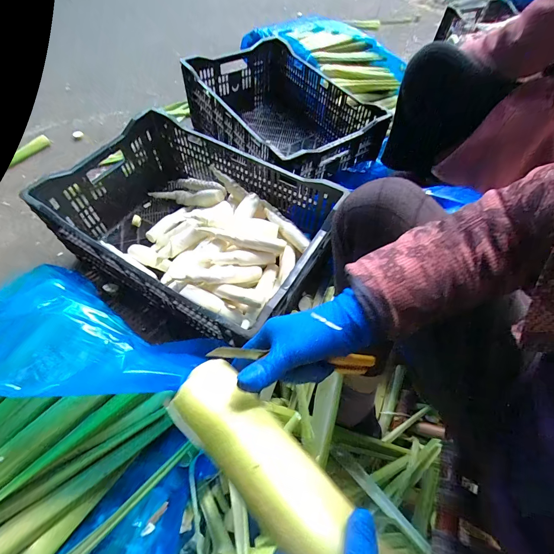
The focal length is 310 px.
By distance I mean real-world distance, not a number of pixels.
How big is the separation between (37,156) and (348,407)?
3.914 ft

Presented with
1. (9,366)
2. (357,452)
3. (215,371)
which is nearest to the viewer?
(215,371)

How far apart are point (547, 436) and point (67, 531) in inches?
26.87

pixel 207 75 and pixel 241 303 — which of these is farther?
pixel 207 75

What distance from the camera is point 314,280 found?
80.5cm

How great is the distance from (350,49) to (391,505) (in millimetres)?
1202

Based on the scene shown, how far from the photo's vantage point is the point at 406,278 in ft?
0.959

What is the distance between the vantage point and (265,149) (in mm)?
822

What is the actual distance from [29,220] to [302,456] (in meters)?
0.994

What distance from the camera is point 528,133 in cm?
70.4

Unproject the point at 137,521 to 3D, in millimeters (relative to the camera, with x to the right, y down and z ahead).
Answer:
(-235, 412, 523)

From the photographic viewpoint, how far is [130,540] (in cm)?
50.6

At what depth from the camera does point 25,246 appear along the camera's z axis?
0.839 metres

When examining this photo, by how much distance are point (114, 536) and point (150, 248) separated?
1.916 feet

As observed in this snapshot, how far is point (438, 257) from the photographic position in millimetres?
296

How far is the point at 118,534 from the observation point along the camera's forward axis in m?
0.513

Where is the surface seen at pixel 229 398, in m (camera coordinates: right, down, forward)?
(-0.044, 0.112, 0.285)

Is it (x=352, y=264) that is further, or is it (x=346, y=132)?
(x=346, y=132)

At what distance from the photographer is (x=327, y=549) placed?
0.236 metres

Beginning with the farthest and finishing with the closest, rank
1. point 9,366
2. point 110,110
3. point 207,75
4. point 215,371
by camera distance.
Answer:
point 110,110
point 207,75
point 9,366
point 215,371

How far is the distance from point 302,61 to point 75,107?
0.899 metres

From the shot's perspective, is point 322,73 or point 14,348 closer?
point 14,348

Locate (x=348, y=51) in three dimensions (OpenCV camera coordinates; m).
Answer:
(0.228, -0.723, 0.994)
